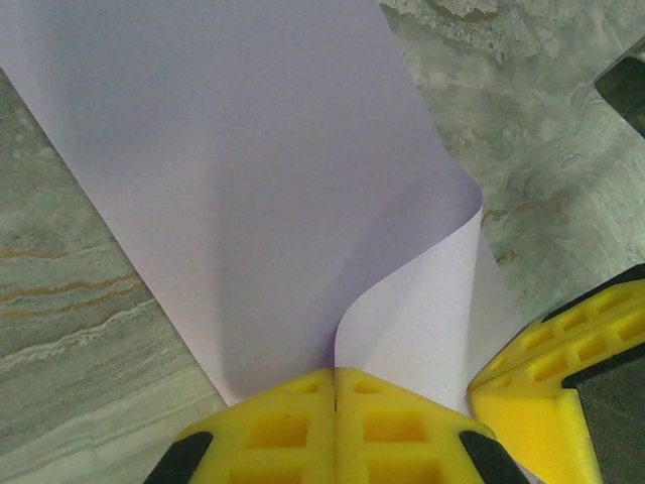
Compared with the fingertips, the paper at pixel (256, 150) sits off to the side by 1.9 cm left.
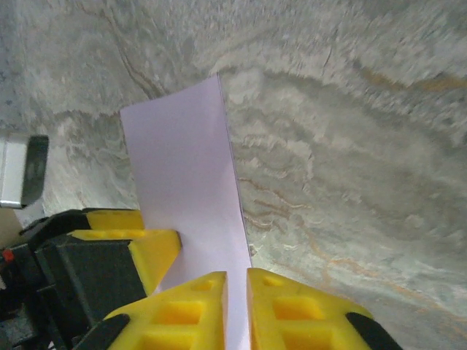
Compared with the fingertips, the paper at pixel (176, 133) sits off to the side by 4.0 cm left.
